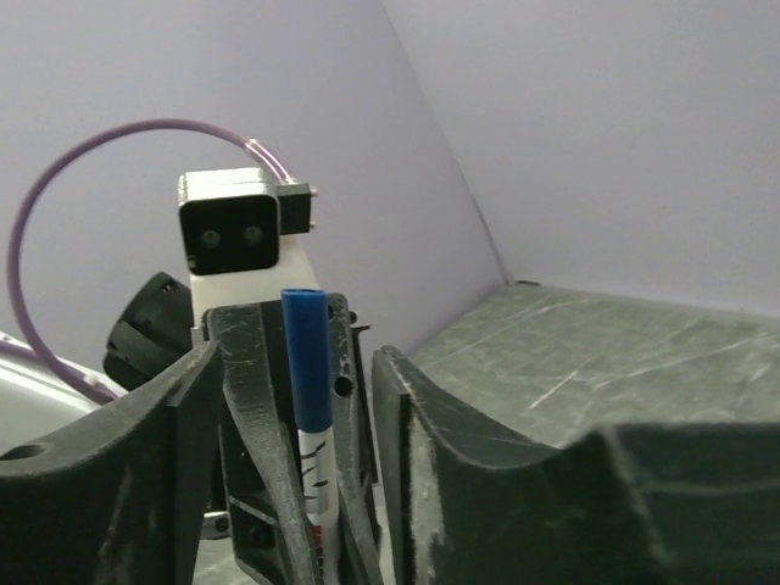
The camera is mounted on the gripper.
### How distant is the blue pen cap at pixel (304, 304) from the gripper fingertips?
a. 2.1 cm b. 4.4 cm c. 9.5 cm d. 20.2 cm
a. 2.1 cm

